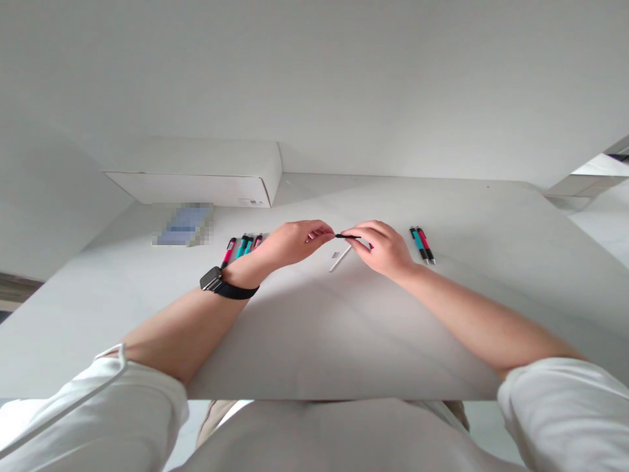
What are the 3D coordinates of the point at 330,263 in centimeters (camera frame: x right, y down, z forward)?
(3.5, 7.9, 43.3)

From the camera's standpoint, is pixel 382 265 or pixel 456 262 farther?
pixel 456 262

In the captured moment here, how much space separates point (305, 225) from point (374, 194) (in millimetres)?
353

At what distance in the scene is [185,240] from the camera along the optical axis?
475mm

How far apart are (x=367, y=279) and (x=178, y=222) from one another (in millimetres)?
472

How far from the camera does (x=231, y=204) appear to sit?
54.2 cm

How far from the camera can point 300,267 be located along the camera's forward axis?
0.435 metres

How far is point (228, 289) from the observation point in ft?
0.927

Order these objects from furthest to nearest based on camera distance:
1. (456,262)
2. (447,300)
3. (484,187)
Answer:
1. (484,187)
2. (456,262)
3. (447,300)

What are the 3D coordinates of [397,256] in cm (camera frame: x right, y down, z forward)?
(12.9, 4.3, 30.7)

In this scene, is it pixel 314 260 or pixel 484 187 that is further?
pixel 484 187

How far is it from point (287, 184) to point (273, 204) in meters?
0.111

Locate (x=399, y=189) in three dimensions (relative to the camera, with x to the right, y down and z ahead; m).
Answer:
(0.257, -0.184, 0.598)

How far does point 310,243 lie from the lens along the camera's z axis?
334 millimetres

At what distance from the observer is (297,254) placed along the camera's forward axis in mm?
321

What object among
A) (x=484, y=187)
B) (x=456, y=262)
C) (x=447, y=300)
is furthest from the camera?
(x=484, y=187)

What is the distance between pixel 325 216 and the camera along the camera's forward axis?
0.544 m

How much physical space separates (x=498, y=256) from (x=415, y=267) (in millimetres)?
265

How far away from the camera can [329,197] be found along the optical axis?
592 millimetres

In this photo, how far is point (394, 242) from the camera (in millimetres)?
309

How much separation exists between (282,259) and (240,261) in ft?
0.199

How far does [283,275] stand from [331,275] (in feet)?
0.329
